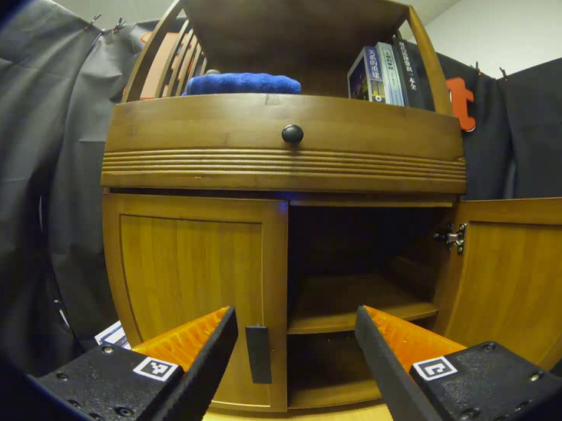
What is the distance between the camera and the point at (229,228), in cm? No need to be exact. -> 29 cm
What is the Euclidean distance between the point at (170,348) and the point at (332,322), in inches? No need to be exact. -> 11 in
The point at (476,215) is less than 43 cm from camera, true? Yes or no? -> yes
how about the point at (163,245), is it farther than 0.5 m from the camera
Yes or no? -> no
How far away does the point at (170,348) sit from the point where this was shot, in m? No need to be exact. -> 0.09 m
